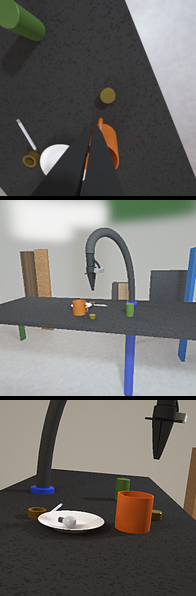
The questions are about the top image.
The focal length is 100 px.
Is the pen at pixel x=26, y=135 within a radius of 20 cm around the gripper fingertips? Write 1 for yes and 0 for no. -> 0
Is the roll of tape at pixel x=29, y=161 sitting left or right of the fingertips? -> Left.
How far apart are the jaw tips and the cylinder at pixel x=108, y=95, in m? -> 0.154 m.
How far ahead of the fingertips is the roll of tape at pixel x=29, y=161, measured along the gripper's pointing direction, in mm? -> 176 mm.
